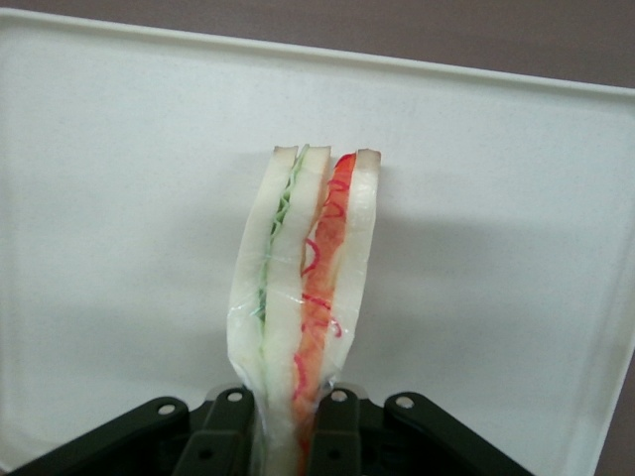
Question: I need the actual distance from the sandwich seen at (303, 297) to the spot at pixel (581, 439), not the on-screen one. Give it in centimetres. Number only.
Answer: 23.0

Question: Which is more close to camera, the spot at pixel (522, 282) or the spot at pixel (288, 436)?
Answer: spot at pixel (288, 436)

Question: Measure how much further back the spot at pixel (326, 14) is relative to the sandwich seen at (303, 297). Give it in centimetres. Number only.
Answer: 6.0

Question: Please compute the straight-line distance between the spot at pixel (288, 436) and the spot at pixel (326, 14). Give it in centimetres. Number only.
Answer: 18.9

Question: What distance is the spot at pixel (554, 349) from the camera at? Give it in centimetres. Number only.
Answer: 22.9

Question: From this vantage point, how far off is the spot at pixel (359, 208)? Give it in centimetres. Number only.
Answer: 14.8

